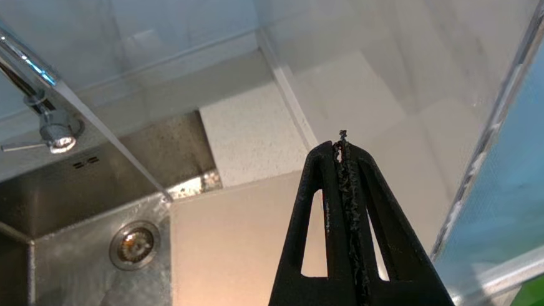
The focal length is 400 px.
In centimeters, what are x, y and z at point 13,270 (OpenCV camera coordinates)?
(-57.7, 26.3, 92.5)

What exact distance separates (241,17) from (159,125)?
0.284 meters

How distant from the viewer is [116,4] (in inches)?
30.68

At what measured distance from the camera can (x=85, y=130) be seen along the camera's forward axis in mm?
876

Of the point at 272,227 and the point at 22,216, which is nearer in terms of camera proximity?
the point at 272,227

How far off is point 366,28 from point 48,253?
959 mm

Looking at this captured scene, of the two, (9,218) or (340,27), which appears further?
(9,218)

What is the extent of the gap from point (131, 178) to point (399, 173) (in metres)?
0.744

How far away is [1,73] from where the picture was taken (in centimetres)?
81.4

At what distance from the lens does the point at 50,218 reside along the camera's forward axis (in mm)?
959

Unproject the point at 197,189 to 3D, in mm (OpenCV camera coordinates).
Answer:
(-175, 88, 968)

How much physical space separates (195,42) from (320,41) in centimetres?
49.7

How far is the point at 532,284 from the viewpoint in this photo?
488 mm

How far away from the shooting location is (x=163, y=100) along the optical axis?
0.883 metres

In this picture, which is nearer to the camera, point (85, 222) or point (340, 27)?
point (340, 27)

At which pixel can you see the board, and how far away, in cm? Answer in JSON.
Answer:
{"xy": [231, 269], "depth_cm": 61.8}

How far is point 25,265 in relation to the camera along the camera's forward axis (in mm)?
961

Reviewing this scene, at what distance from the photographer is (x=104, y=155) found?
0.872m
